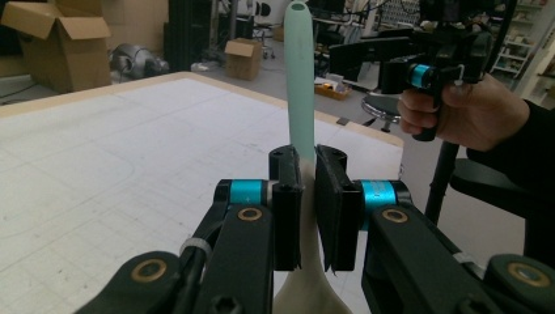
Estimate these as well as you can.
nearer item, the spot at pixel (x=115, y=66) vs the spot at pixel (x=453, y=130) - the spot at pixel (x=453, y=130)
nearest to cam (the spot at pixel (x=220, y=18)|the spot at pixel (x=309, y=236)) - the spot at pixel (x=309, y=236)
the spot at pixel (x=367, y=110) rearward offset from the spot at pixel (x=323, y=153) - 48.1 in
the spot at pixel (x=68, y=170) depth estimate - 12.1 in
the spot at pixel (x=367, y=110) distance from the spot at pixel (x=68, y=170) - 48.1 in
